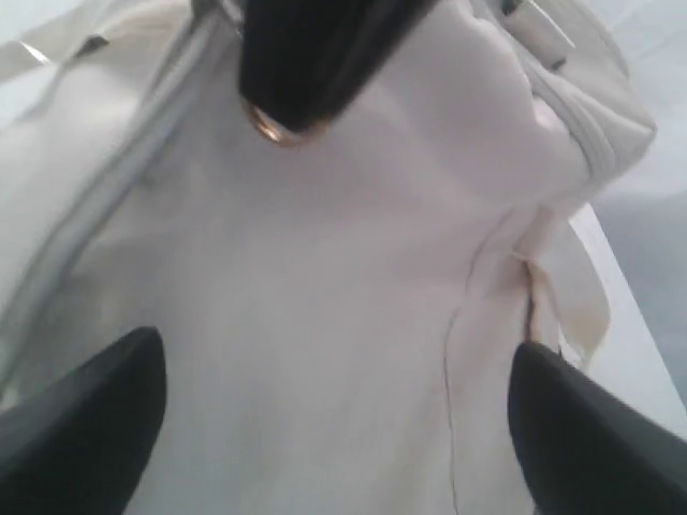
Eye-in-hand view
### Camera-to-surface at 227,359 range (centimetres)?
23.6 centimeters or so.

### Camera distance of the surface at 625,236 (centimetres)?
It's 68.3 centimeters away.

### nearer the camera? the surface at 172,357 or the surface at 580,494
The nearer one is the surface at 580,494.

